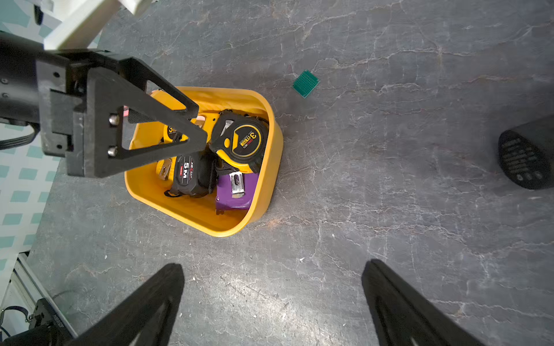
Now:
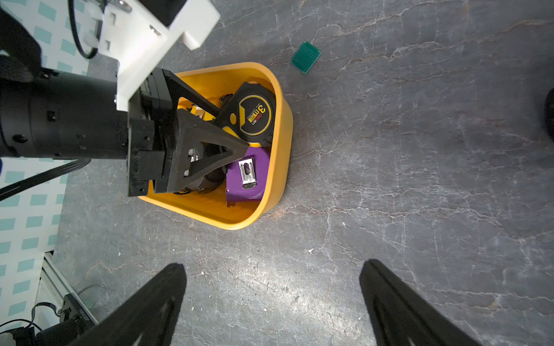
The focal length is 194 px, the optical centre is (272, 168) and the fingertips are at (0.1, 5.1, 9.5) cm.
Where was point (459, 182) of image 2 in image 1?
[432, 204]
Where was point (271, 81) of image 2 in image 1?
[266, 108]
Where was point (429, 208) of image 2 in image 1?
[407, 224]
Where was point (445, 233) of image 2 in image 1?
[421, 248]
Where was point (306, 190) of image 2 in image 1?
[300, 202]
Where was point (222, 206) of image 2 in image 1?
[211, 213]
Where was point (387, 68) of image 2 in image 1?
[375, 101]
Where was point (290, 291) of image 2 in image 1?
[281, 298]
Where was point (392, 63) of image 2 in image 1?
[380, 97]
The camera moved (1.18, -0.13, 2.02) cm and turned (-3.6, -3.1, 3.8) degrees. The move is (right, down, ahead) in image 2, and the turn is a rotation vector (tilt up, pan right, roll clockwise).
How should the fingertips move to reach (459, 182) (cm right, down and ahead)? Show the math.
Match in image 1: (432, 204)
Lens distortion: small
With the camera's turn undone = (432, 204) rotated by (3.6, 3.1, -3.8) degrees = (451, 182)
Shift in x = 451 - 459 = -8 px, too small to triangulate
Depth ~ 16.8 cm
Right of the camera = (x - centre x) * depth / focal length = (459 - 272) * 16.8 / 194 = 16.2 cm
Down from the camera = (y - centre y) * depth / focal length = (182 - 168) * 16.8 / 194 = 1.2 cm
Offset = (right, down, depth) - fingertips = (16.2, 1.2, 16.8) - (0.1, 5.1, 9.5) = (16.1, -3.9, 7.3) cm
Between the fingers? no
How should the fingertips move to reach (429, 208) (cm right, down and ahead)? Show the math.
Match in image 1: (407, 224)
Lens distortion: small
With the camera's turn undone = (407, 224) rotated by (3.6, 3.1, -3.8) degrees = (424, 203)
Shift in x = 424 - 429 = -5 px, too small to triangulate
Depth ~ 17.6 cm
Right of the camera ~ 14.2 cm
Down from the camera ~ 3.4 cm
Offset = (right, down, depth) - fingertips = (14.2, 3.4, 17.6) - (0.1, 5.1, 9.5) = (14.1, -1.7, 8.1) cm
Between the fingers? no
